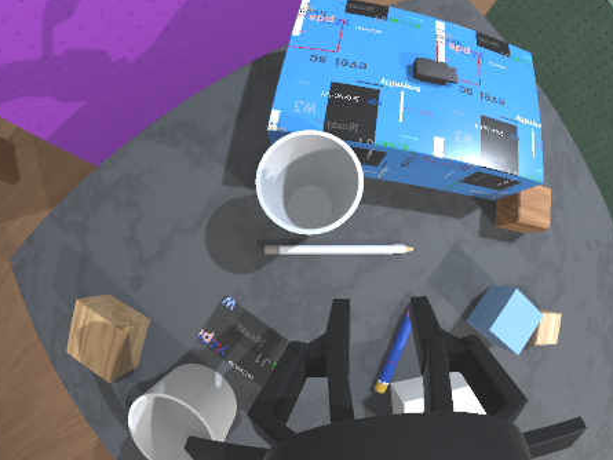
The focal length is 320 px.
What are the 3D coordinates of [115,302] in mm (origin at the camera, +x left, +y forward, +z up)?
(193, 273, -69)

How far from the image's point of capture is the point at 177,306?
28.2cm

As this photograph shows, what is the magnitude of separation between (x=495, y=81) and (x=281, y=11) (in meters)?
0.579

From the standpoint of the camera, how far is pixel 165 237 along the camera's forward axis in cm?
28.8

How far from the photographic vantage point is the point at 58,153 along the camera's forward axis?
0.980 meters

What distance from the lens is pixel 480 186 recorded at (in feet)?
0.829

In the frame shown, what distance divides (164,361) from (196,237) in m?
0.128

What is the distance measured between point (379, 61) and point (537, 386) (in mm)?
383

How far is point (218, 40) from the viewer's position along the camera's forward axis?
591 mm

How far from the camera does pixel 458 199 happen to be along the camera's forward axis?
0.288m

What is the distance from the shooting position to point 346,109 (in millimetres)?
211

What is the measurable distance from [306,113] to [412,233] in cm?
15.1

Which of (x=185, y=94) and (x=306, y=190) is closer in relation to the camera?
(x=306, y=190)

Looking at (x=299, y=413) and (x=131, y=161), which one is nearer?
(x=299, y=413)

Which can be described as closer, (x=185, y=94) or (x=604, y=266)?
(x=604, y=266)

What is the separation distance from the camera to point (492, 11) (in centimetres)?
43.6

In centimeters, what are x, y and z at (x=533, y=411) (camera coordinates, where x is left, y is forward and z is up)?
(-26.2, 26.3, -22.0)
